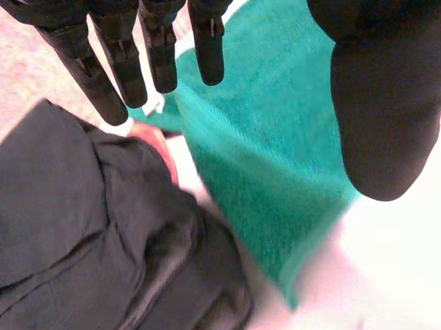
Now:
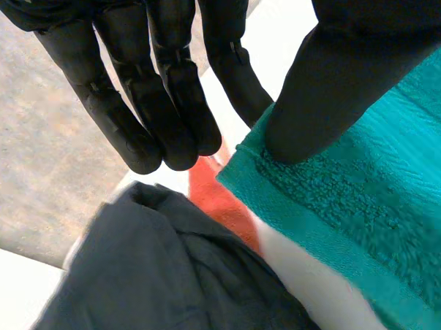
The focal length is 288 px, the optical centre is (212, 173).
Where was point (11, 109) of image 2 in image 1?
out of view
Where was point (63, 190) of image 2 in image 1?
hidden
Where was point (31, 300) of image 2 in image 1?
out of view
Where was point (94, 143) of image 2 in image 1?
hidden
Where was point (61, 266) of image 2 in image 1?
hidden
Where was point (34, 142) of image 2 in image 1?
out of view
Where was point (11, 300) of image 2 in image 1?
out of view
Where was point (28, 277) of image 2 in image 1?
out of view
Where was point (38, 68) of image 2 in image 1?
out of view
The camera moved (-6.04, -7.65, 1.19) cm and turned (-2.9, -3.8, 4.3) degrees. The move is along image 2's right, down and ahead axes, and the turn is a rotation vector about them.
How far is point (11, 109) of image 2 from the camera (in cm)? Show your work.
In image 1: out of view, so can't triangulate
Depth by eye ≈ 47.6 cm
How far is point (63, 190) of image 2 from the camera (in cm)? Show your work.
In image 1: hidden, so can't triangulate
Depth by eye ≈ 56.2 cm
